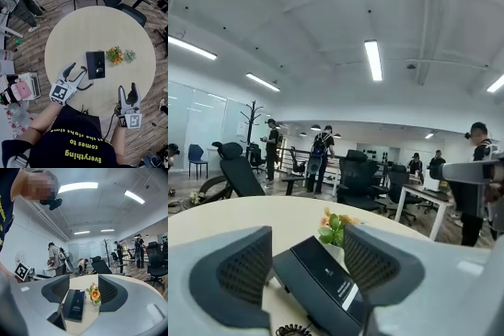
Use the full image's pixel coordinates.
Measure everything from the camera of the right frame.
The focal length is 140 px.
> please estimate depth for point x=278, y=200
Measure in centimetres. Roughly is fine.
69 centimetres
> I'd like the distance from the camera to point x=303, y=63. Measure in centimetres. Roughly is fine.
345 centimetres
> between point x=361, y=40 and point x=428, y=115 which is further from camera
point x=428, y=115
